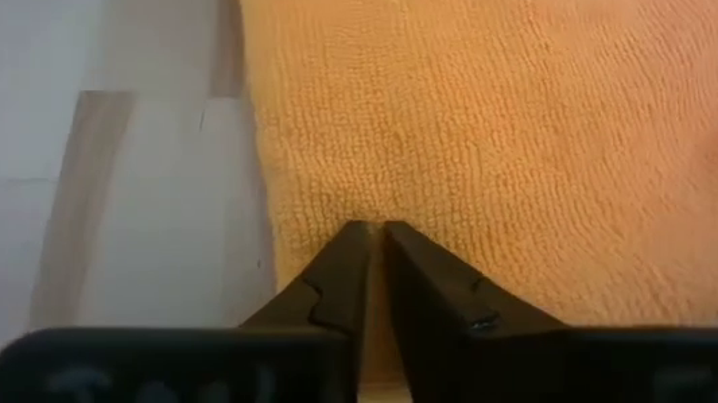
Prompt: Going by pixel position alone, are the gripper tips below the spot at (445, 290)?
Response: No.

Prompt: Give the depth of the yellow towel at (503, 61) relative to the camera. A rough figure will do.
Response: 0.12 metres.

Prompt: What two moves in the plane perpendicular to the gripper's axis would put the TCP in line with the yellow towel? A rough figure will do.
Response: Just 0.04 metres to the right and 0.04 metres up.

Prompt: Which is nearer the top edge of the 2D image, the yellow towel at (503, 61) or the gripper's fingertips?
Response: The yellow towel at (503, 61) is nearer the top of the 2D image than the gripper's fingertips.

